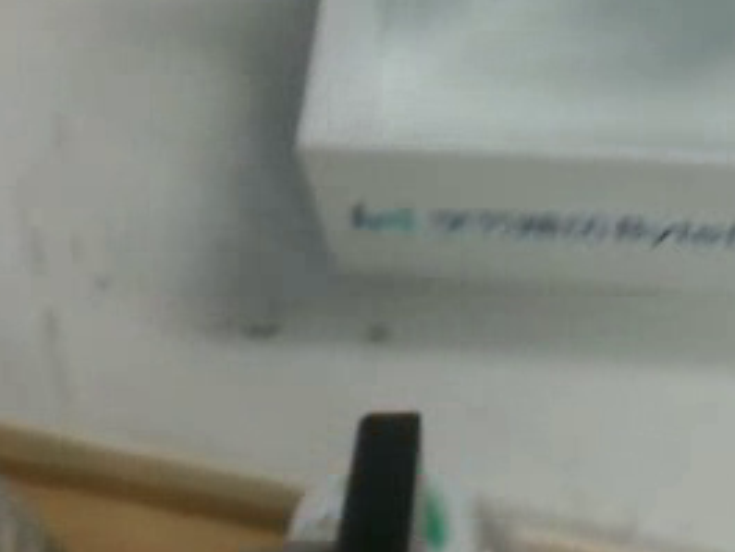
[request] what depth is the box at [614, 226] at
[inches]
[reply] 18.6 inches
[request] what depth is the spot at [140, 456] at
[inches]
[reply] 19.3 inches
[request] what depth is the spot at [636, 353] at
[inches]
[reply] 19.7 inches
